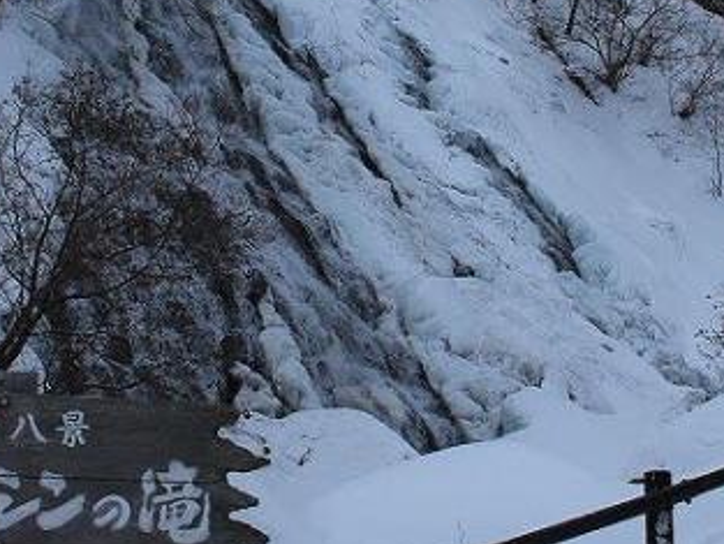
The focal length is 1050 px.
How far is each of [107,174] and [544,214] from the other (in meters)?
12.0

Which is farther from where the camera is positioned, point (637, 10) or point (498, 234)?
point (637, 10)

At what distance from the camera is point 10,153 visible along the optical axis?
14.2 metres

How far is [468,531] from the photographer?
28.6ft

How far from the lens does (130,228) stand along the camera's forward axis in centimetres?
1334

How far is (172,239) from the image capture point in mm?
14317

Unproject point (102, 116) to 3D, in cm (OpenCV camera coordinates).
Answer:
(-353, -215, 1466)

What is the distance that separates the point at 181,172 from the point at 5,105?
264cm

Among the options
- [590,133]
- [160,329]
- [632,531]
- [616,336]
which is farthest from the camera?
[590,133]

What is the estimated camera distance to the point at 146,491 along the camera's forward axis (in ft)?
12.8

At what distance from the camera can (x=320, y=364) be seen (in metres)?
16.0

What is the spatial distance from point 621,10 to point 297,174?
19.2 m

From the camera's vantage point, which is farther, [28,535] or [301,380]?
[301,380]

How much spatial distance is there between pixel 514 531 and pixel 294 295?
28.1ft

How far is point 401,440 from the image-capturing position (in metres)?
15.1

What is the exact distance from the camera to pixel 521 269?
20313mm

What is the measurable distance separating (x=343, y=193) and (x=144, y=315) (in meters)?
6.00

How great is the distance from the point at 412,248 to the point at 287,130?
3355 mm

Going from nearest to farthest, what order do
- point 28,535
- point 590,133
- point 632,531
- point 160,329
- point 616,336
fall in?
point 28,535
point 632,531
point 160,329
point 616,336
point 590,133

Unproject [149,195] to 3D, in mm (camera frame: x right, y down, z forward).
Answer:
(-2867, -1065, 14567)

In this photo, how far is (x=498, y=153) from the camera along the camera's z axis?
23.5 metres

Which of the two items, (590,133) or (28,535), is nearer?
(28,535)

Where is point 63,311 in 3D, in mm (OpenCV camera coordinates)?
(-3552, 438, 13090)
